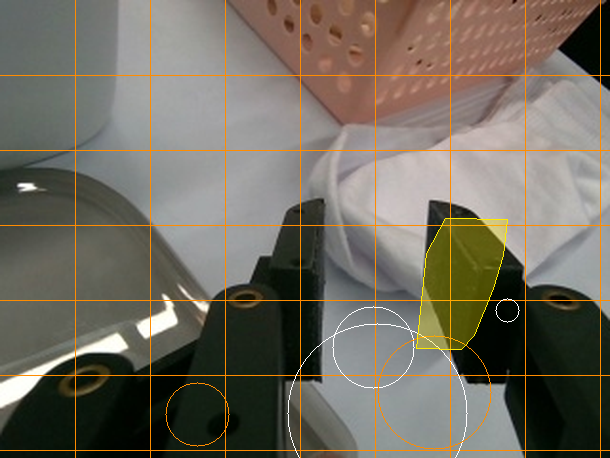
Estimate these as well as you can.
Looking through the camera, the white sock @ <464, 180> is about 0.199 metres away.
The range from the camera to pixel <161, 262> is 0.141 metres.
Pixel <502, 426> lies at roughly 0.147 metres from the camera.
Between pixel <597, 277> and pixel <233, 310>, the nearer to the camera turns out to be pixel <233, 310>.
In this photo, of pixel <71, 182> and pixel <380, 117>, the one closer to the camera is pixel <71, 182>.
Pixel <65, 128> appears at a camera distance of 0.145 metres.
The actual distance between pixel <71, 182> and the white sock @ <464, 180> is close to 0.167 metres.
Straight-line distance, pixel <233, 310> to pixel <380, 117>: 0.181 metres.
